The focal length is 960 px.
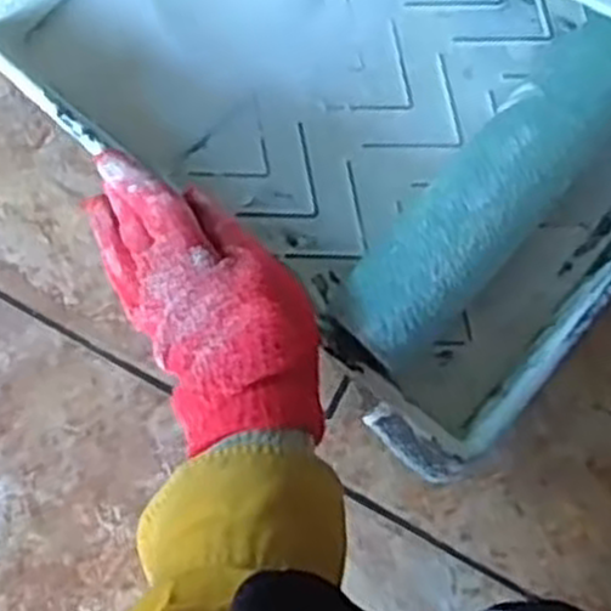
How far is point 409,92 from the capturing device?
55.0 centimetres

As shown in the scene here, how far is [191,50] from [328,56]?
81mm

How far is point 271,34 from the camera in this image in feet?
1.809

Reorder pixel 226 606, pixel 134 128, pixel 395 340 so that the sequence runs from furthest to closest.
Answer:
pixel 134 128 → pixel 395 340 → pixel 226 606

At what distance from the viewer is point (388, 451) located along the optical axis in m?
0.553

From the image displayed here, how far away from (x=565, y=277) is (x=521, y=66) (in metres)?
0.124

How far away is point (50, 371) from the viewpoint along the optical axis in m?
0.547

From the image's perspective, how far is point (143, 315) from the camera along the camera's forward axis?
482 mm

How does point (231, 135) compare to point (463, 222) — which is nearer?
point (463, 222)

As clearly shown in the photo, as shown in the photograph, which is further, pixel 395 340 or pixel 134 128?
pixel 134 128

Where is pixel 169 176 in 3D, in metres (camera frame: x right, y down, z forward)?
(-0.077, -0.073, 0.532)

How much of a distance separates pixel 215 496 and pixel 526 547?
0.708 feet

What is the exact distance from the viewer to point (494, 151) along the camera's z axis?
49.0cm

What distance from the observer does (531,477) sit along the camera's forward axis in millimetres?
560

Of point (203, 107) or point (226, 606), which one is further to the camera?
point (203, 107)

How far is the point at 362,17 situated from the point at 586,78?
0.138 meters

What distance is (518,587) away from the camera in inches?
21.69

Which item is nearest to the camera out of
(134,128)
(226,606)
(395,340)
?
(226,606)

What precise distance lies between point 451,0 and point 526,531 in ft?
0.998

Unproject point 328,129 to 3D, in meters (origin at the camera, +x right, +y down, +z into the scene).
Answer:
(0.013, -0.101, 0.544)

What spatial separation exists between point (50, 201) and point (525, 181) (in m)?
0.270

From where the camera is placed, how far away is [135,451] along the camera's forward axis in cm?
54.5

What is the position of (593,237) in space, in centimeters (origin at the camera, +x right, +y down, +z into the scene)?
(15.8, -3.9, 54.0)
